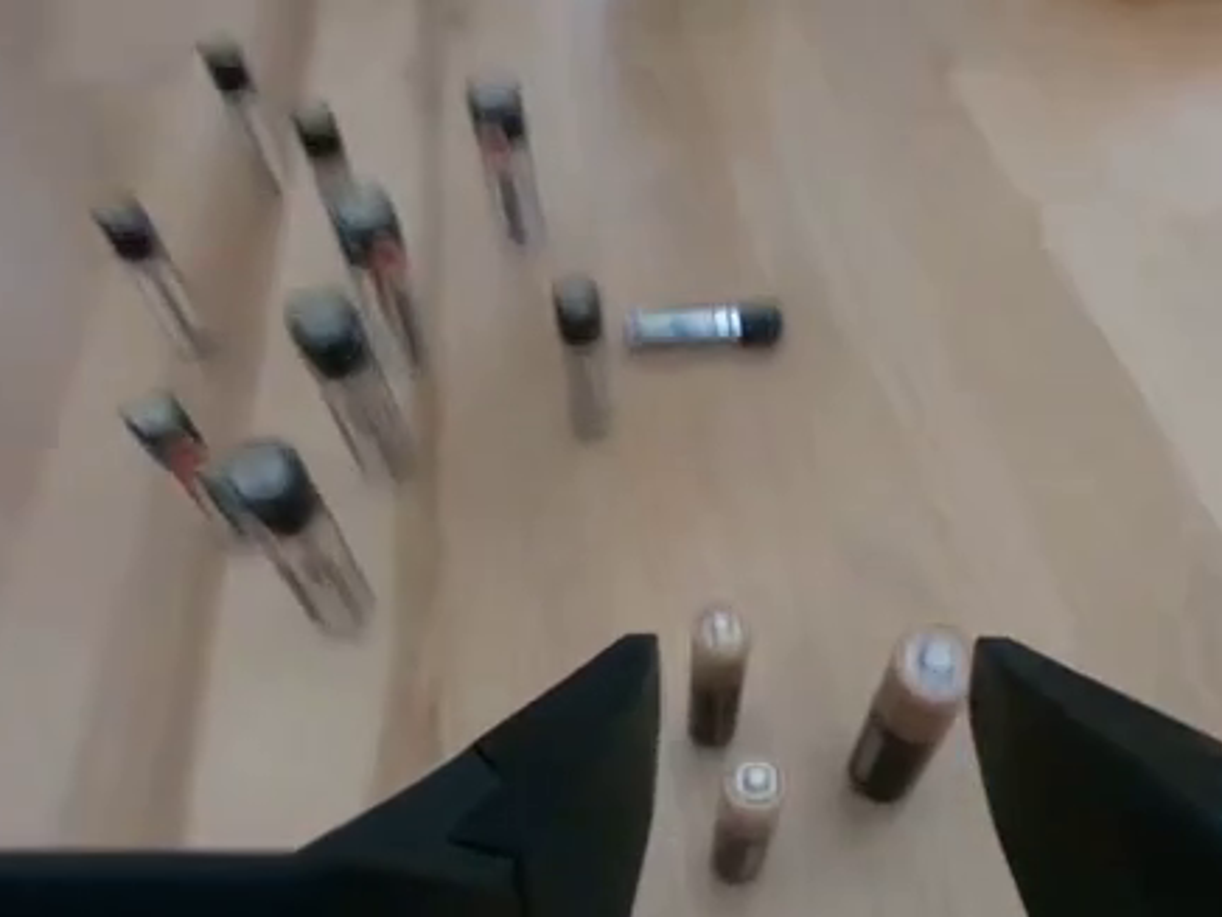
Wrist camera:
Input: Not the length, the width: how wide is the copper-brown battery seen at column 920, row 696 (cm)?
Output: 1.2 centimetres
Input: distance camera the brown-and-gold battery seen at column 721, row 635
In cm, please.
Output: 15.2 centimetres
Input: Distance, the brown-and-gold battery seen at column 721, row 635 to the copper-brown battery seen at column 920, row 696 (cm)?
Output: 3.4 centimetres
